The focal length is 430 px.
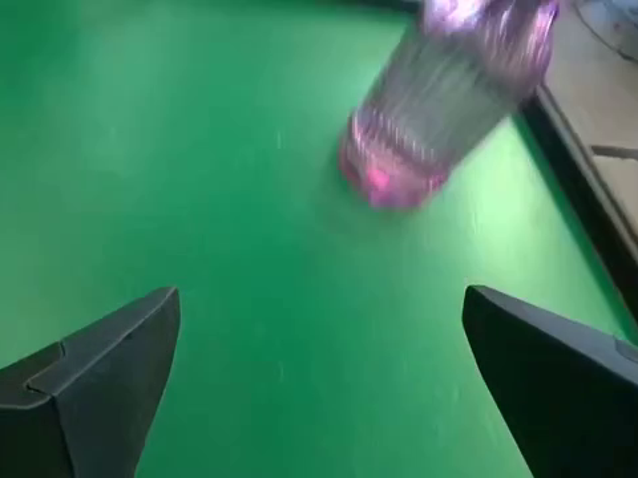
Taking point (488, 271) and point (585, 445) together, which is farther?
point (488, 271)

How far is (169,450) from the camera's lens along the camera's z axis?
0.160 meters

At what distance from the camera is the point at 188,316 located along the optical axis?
0.614 ft

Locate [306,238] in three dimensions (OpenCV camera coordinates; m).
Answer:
(-0.007, 0.000, 0.229)

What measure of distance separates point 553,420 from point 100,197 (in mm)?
197

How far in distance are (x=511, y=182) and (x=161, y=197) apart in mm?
238

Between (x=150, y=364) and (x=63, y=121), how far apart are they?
18.2 centimetres

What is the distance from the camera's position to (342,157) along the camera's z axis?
263 mm

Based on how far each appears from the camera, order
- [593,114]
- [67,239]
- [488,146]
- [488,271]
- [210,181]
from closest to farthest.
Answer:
[67,239] < [210,181] < [488,271] < [488,146] < [593,114]

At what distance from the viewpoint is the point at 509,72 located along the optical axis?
0.585 ft

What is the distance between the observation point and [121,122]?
225 millimetres

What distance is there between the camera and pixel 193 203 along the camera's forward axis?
216 mm

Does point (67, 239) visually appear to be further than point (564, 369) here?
Yes

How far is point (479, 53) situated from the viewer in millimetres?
180

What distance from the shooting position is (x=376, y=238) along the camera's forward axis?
246 millimetres

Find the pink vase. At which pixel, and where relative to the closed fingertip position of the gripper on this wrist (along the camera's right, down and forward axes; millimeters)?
(440, 108), offset (52, -77, 89)

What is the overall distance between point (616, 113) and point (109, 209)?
105.91 inches

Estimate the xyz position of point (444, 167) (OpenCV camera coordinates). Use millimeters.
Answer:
(63, -36, 223)
